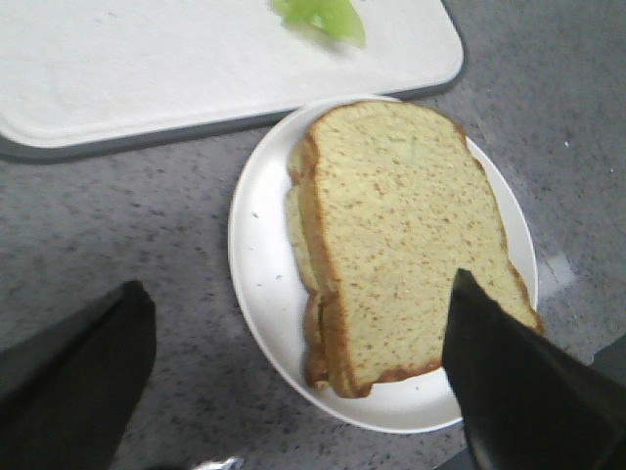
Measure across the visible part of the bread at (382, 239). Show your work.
True size ≈ 13.6 cm
Edges: (334, 108), (430, 369)
Apparent size = √((430 − 334)² + (369 − 108)²) = 278 px
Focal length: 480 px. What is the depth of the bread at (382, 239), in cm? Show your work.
Distance = focal length × true size ÷ apparent size = 480 × 13.6 ÷ 278 = 23.5 cm
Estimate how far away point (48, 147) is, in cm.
22.1
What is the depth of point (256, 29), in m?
0.29
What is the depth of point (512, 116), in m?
0.35
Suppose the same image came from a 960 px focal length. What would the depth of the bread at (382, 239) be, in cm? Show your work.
Distance = focal length × true size ÷ apparent size = 960 × 13.6 ÷ 278 = 47.0 cm
